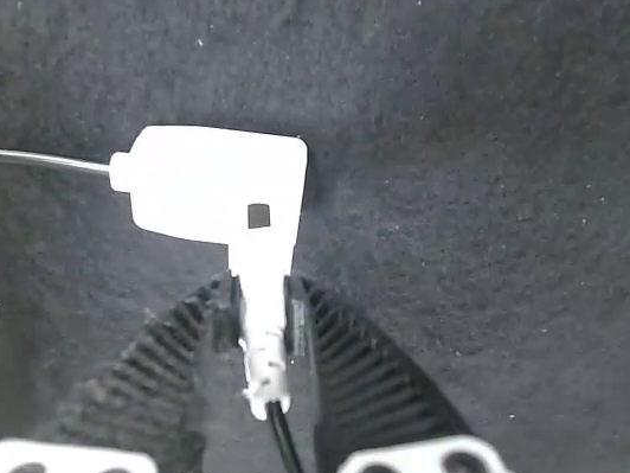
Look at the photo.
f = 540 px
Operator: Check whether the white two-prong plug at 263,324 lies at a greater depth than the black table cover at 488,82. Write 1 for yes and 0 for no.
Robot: 0
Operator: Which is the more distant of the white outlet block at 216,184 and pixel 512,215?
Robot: pixel 512,215
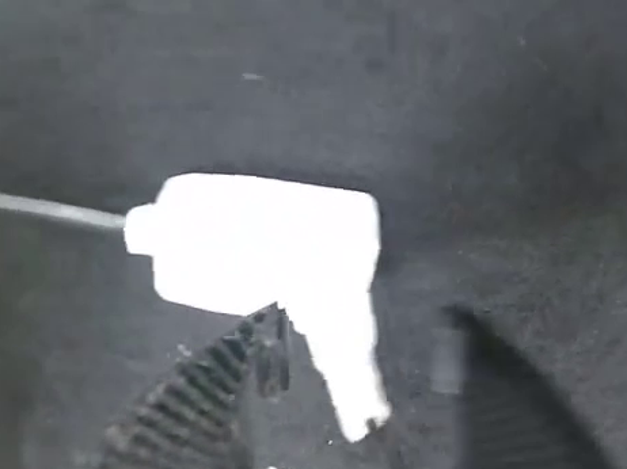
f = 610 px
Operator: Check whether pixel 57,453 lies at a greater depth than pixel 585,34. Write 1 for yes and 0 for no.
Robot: 1
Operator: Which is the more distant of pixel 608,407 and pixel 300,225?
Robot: pixel 608,407
